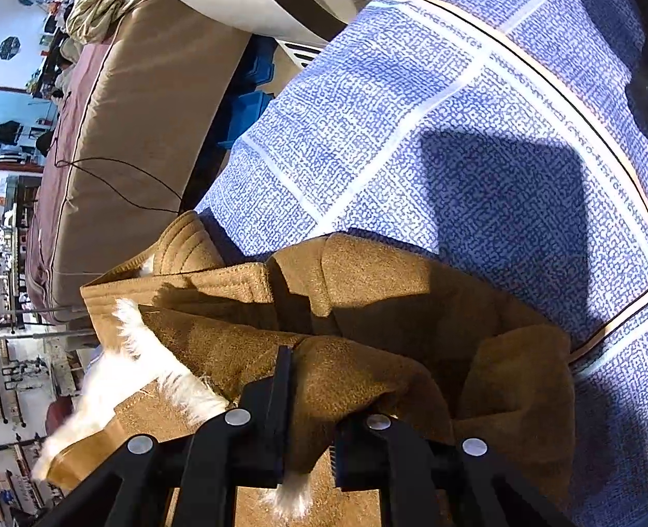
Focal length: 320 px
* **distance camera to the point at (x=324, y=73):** 19.0 centimetres
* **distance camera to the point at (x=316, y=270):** 18.0 centimetres
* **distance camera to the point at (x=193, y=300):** 20.1 centimetres
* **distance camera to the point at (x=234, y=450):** 6.6 centimetres
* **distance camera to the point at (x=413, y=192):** 17.3 centimetres
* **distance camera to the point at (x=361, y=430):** 7.7 centimetres
